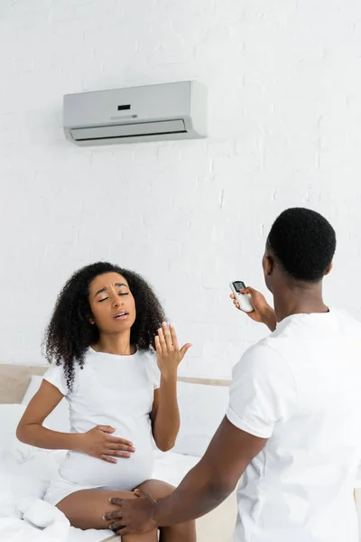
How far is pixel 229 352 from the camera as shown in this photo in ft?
10.5

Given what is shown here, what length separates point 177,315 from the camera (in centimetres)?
333

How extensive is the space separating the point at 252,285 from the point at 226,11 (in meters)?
1.34

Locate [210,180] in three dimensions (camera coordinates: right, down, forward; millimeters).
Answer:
(148, -445, 3264)

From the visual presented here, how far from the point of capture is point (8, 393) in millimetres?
3529

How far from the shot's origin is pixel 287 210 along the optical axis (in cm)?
141

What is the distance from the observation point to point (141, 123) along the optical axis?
10.8ft

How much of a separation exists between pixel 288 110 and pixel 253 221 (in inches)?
21.4

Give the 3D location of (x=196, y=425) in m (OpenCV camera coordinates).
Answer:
(0.07, 0.66, 2.87)

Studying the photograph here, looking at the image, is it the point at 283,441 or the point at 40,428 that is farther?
the point at 40,428

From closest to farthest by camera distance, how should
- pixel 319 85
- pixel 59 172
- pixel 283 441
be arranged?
1. pixel 283 441
2. pixel 319 85
3. pixel 59 172

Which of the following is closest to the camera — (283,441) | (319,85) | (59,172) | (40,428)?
(283,441)

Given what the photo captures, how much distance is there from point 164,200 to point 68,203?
0.58 metres

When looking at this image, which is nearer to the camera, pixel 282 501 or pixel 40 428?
pixel 282 501

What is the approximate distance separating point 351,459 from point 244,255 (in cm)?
188

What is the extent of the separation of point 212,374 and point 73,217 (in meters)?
1.13

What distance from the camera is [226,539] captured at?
236 cm

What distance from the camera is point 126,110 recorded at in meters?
3.28

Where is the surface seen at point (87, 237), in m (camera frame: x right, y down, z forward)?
(-0.50, -0.18, 3.55)

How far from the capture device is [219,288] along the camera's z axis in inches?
128

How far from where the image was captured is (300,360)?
1302 mm

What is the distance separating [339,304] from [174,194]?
0.98m

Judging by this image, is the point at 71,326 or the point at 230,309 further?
the point at 230,309
